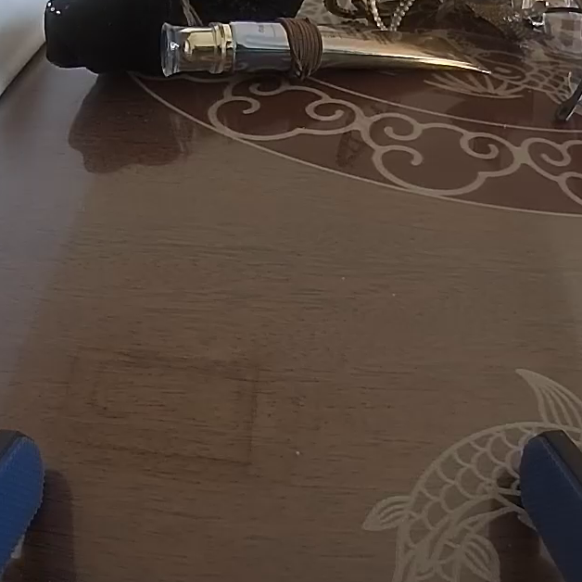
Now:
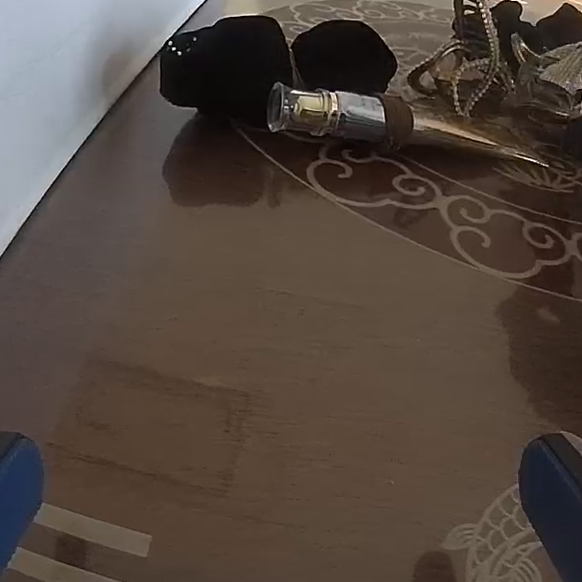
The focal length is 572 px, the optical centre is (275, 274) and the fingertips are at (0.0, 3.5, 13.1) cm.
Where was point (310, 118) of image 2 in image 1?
[205, 55]
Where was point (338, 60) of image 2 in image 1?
out of view
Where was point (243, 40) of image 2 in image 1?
out of view
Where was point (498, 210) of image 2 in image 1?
[431, 124]
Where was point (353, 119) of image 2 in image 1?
[253, 48]
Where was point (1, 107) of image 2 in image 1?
out of view
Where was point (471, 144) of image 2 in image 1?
[395, 59]
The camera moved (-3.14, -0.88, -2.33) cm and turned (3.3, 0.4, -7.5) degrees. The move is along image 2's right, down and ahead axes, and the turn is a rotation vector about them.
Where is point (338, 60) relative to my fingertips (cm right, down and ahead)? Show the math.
Match in image 1: out of view, so can't triangulate
Estimated depth ≈ 25.0 cm
Right of the camera ≈ 2.9 cm
Down from the camera ≈ -9.9 cm
Offset = (right, down, depth) − fingertips = (2.9, -9.9, 25.0) − (0.0, 3.5, 13.1) = (2.9, -13.4, 11.9) cm
Between the fingers? no
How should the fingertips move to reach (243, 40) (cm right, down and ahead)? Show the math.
Match in image 1: out of view, so can't triangulate
Estimated depth ≈ 22.1 cm
Right of the camera ≈ -1.3 cm
Down from the camera ≈ -9.7 cm
Offset = (right, down, depth) − fingertips = (-1.3, -9.7, 22.1) − (0.0, 3.5, 13.1) = (-1.3, -13.2, 9.0) cm
Between the fingers? no
